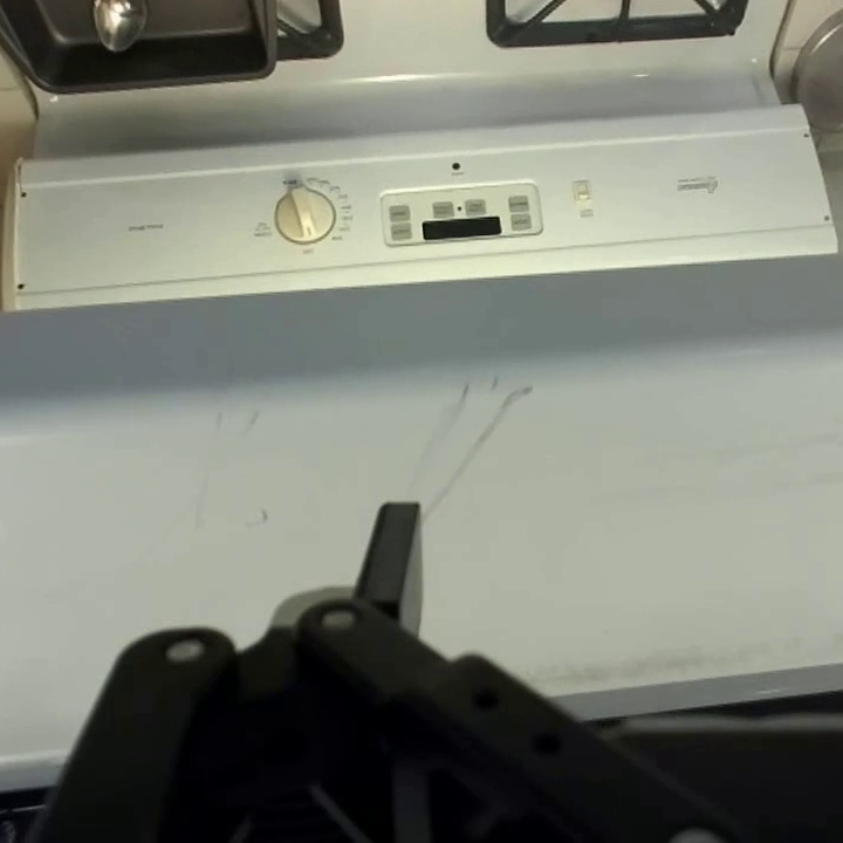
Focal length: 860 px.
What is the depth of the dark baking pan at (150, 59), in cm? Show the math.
Real size: about 23.3 cm
Opposite edges: (2, 47), (278, 47)
Size in the image = 278 - 2 = 276 px
Distance = focal length * real size / size in the image = 860 * 23.3 / 276 = 72.6 cm
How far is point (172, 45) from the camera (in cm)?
79.0
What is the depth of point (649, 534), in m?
0.28
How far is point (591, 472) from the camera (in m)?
0.26
